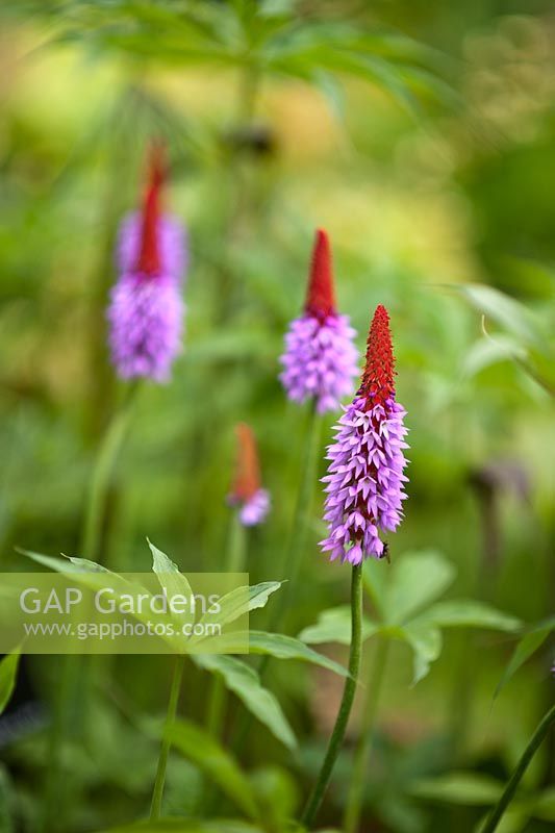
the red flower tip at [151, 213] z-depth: 24 inches.
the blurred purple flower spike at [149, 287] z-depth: 26 inches.
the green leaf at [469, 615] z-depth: 22 inches.
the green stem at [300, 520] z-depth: 23 inches.
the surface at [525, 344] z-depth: 23 inches.
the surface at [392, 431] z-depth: 18 inches.
